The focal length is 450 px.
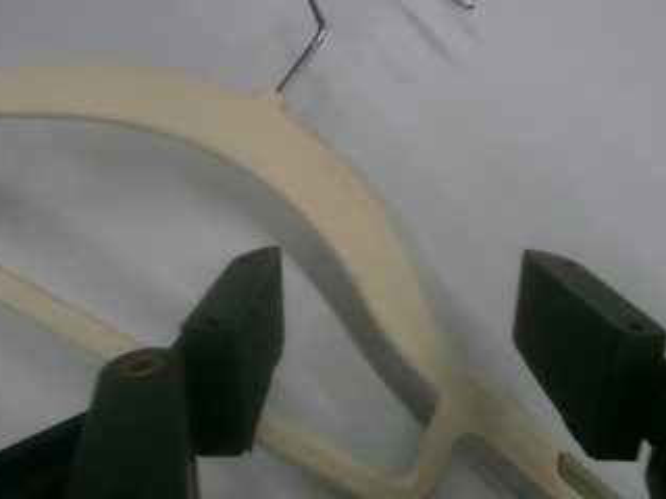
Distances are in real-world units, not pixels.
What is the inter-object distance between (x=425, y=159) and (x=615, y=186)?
6.2cm

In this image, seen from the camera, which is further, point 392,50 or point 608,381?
point 392,50

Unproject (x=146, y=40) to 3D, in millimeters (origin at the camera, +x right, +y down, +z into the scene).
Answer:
(-63, -71, 156)

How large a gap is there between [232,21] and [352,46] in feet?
0.142

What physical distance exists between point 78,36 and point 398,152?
0.114m

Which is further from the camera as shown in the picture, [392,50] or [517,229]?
[392,50]

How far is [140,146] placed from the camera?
0.471 ft

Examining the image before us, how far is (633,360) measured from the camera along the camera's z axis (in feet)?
0.221

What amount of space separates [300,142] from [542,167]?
7.8cm

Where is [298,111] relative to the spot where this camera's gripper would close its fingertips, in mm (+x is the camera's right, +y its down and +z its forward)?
(-26, -51, 35)

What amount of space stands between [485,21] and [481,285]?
10.4 cm

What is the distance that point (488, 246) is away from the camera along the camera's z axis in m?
0.131

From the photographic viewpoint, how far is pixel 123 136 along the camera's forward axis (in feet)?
0.475

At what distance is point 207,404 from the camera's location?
0.070m

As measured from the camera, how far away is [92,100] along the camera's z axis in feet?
0.411

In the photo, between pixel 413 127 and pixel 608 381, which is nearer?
pixel 608 381

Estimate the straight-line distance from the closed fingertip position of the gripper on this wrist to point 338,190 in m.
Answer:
0.028

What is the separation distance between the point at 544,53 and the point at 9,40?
183 mm

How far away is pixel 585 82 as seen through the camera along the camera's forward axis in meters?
0.156

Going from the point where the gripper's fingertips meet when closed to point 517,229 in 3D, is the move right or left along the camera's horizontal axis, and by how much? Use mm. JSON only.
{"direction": "right", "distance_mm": 40}

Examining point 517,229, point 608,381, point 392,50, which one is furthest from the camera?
point 392,50

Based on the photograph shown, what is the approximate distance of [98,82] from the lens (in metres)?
0.127

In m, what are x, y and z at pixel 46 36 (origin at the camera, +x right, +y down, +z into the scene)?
(-0.095, -0.071, 0.155)

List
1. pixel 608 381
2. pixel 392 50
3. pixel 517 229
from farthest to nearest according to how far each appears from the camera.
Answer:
pixel 392 50
pixel 517 229
pixel 608 381

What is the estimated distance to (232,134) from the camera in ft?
0.411

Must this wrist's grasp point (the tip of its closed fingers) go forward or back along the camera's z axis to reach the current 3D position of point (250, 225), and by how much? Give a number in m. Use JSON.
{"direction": "forward", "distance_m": 0.018}

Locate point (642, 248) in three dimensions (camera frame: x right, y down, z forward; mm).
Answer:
(94, 0, 132)
